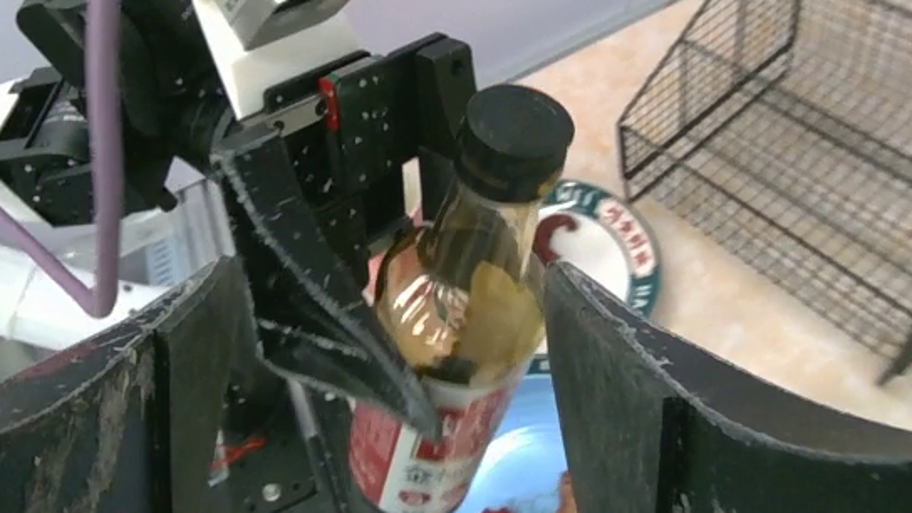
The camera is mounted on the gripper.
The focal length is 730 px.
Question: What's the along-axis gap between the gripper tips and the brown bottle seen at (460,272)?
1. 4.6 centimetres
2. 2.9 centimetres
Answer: 1. 4.6 centimetres

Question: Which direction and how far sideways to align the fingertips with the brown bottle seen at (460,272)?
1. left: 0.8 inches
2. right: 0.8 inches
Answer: 2. right: 0.8 inches

